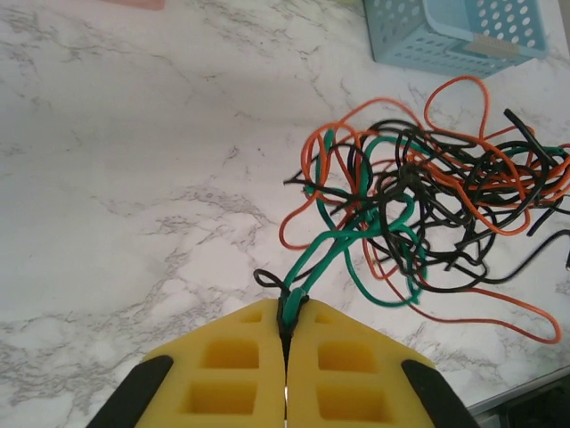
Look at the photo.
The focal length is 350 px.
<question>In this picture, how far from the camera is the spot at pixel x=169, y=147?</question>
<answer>Around 28 centimeters.</answer>
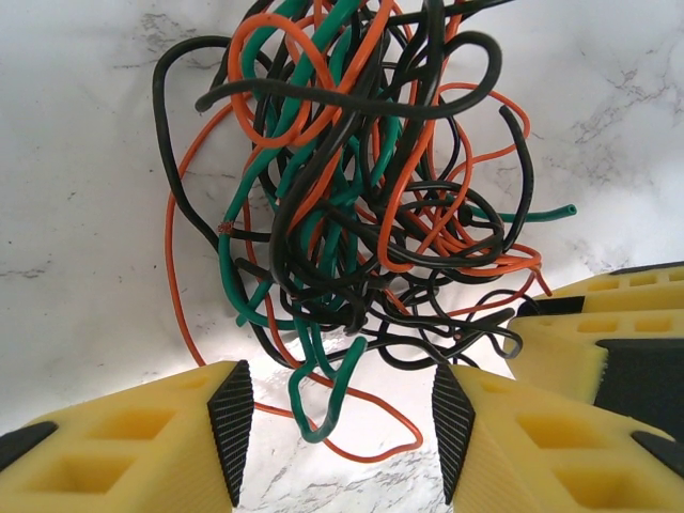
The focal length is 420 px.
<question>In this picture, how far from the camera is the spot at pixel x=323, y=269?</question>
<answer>Around 10 centimeters.</answer>
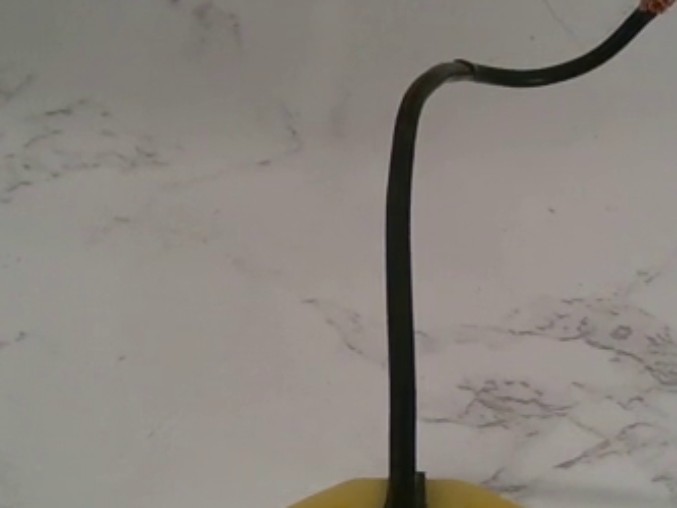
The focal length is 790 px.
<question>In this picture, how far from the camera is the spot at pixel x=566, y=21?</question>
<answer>Around 21 centimeters.</answer>
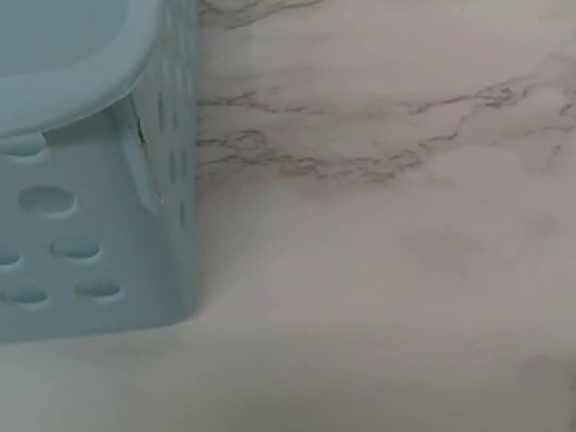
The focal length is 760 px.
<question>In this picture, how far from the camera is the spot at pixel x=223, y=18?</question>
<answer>Around 24 centimeters.</answer>
